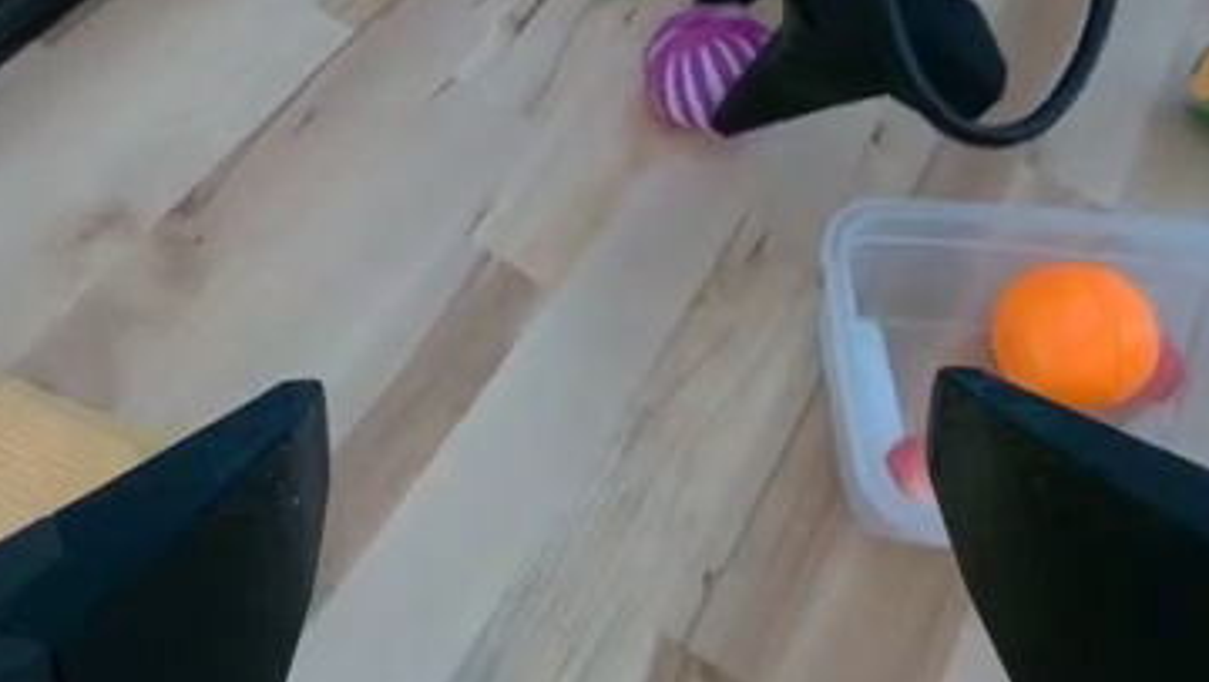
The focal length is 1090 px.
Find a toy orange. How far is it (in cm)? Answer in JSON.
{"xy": [1076, 341], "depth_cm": 36.8}
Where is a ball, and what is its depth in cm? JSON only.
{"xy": [703, 48], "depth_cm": 43.1}
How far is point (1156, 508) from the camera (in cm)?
7.4
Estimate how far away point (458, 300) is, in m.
0.39
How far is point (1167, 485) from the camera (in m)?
0.08
